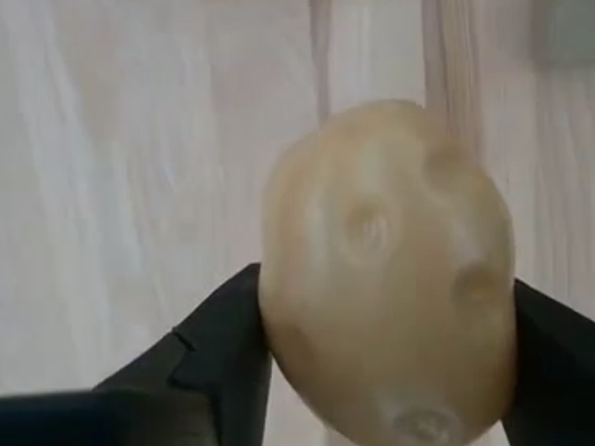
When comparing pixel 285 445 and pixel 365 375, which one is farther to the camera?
pixel 285 445

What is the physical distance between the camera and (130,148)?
25.8cm

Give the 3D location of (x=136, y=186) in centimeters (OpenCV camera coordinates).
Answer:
(-7.6, -1.8, 26.3)

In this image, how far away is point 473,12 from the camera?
0.708ft

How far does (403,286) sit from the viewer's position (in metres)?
0.078

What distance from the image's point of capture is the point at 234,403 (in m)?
0.064

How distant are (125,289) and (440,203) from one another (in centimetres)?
23.1

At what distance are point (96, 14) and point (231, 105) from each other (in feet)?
0.236

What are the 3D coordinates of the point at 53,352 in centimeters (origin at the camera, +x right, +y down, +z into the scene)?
(-12.8, 6.8, 29.7)

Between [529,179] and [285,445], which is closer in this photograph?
[529,179]

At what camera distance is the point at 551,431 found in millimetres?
74

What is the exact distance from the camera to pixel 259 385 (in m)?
0.075

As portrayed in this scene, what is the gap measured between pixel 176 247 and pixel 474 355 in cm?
20.8

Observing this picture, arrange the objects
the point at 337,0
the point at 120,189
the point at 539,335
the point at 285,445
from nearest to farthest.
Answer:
1. the point at 539,335
2. the point at 337,0
3. the point at 120,189
4. the point at 285,445

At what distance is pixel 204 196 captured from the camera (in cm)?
25.9

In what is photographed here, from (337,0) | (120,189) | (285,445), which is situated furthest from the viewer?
(285,445)

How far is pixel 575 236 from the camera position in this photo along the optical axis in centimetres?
23.5

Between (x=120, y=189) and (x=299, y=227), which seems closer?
(x=299, y=227)

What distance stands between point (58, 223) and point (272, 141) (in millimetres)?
117

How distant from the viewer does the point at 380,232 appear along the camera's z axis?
3.09 inches

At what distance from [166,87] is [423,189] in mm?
194

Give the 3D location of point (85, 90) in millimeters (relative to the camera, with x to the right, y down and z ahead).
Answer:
(-98, -62, 254)
